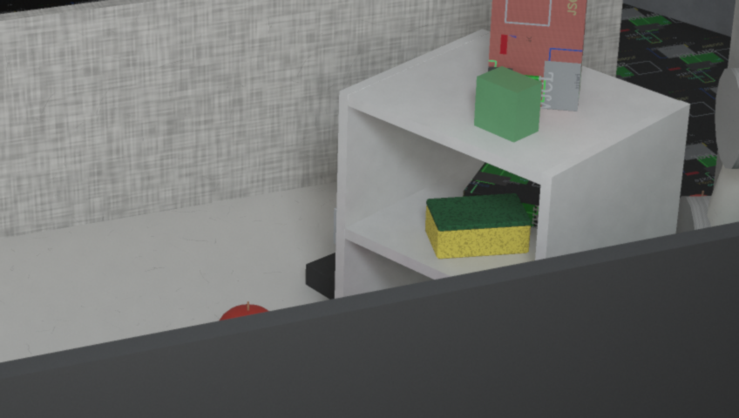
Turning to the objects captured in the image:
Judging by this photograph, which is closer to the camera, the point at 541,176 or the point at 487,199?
the point at 541,176

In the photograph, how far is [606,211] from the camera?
6.812 feet

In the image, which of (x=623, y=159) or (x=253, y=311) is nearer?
(x=623, y=159)

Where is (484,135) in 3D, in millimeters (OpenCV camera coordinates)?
(114, -73, 2053)

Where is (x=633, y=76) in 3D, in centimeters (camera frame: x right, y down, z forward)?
(66.2, -33.4, 516.3)

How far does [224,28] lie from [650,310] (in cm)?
106.3

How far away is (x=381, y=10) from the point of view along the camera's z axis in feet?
8.48

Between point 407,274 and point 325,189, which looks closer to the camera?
point 407,274

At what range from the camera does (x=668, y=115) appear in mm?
2106

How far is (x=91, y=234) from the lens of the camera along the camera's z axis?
8.299 feet

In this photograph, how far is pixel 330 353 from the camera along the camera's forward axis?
57.55 inches

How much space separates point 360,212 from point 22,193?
50.1 cm

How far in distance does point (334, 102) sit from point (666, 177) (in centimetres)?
59.9

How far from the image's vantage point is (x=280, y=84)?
257.3 cm

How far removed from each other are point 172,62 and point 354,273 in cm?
42.1

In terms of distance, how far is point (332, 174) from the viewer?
2.67 metres

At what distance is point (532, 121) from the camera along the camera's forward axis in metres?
2.05

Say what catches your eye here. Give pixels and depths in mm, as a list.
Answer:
- block (507, 104): 2029 mm
